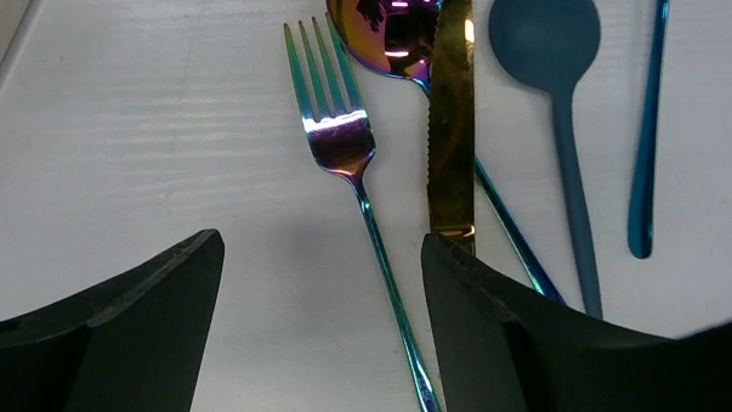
In the left-right direction, the slate-blue spoon at (544, 21) is displaced from the claw by 8.0cm to the right.
In the gripper's forward direction, the gap from the tips to the slate-blue spoon at (544, 21) measures 7.5cm.
